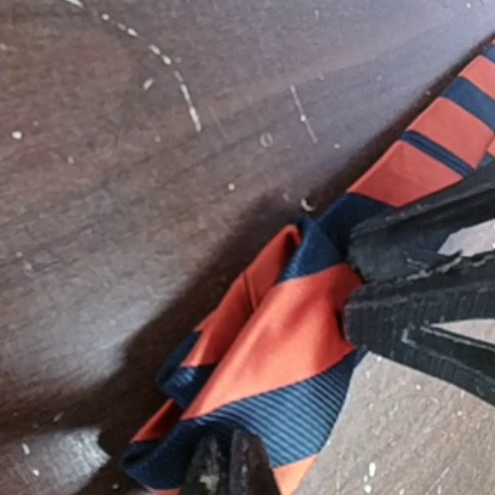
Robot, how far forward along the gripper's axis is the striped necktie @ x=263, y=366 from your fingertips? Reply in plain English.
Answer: Moving straight along its axis, the tool tip reaches the level of the striped necktie @ x=263, y=366 after 1.1 cm.
